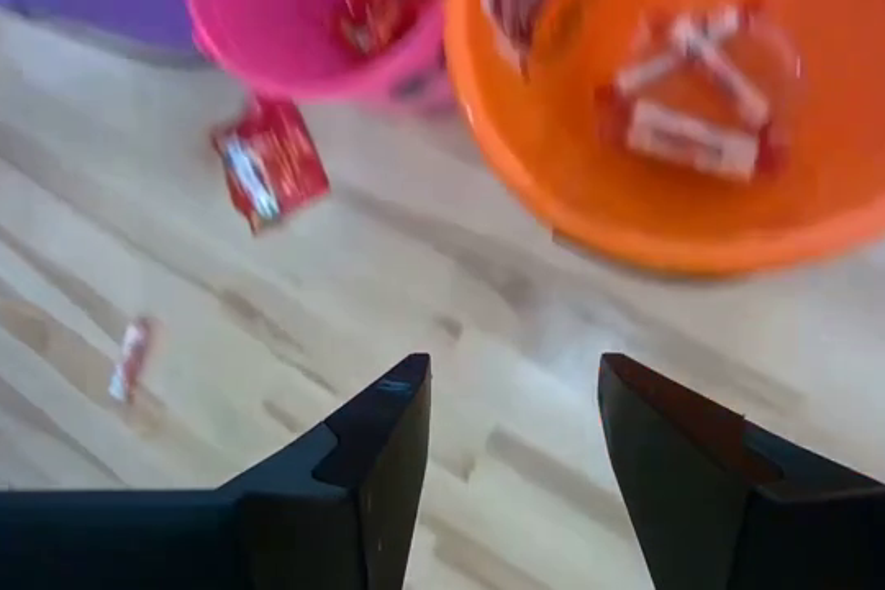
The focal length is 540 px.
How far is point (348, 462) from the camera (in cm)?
6.4
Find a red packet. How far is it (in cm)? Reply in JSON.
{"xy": [274, 169], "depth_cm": 35.5}
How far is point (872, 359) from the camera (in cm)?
25.3
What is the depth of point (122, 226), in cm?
41.8
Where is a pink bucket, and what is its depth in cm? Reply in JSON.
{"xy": [267, 38], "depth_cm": 26.4}
